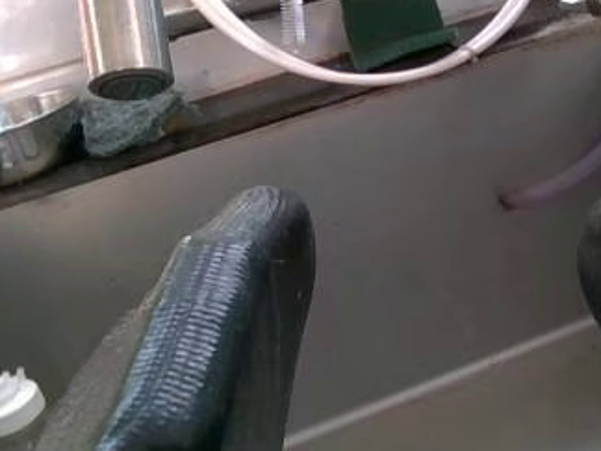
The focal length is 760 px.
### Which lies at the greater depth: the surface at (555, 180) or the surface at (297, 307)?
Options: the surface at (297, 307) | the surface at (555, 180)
the surface at (555, 180)

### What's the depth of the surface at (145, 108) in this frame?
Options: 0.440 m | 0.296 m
0.440 m

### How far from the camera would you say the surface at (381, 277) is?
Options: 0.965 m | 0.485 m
0.485 m

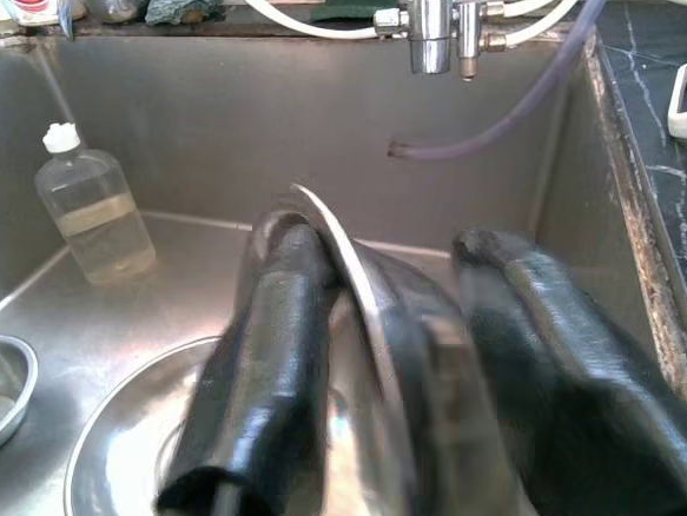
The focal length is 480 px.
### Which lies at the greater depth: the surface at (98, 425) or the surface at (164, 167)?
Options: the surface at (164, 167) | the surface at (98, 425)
the surface at (164, 167)

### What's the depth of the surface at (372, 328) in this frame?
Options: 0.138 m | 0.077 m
0.077 m

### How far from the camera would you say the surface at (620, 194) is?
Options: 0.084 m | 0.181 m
0.181 m

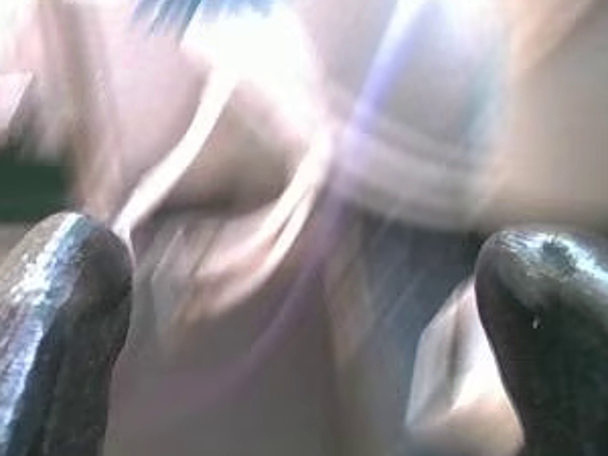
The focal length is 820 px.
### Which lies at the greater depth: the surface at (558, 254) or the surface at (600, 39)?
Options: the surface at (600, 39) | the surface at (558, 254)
the surface at (600, 39)

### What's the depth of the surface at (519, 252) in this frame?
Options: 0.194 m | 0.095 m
0.095 m

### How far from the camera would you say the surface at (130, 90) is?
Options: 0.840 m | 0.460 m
0.460 m

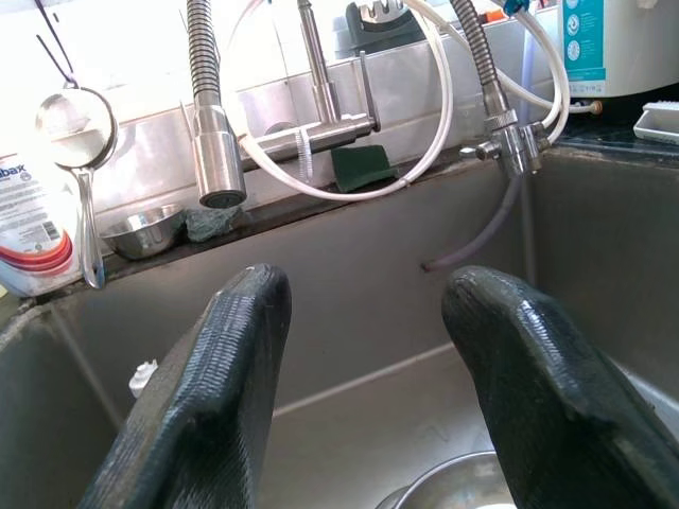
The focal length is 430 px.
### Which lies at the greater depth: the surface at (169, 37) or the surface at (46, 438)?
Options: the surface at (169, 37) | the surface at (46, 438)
the surface at (169, 37)

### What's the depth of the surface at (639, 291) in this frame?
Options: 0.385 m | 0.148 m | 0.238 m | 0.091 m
0.385 m

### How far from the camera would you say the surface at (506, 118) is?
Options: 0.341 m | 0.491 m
0.341 m

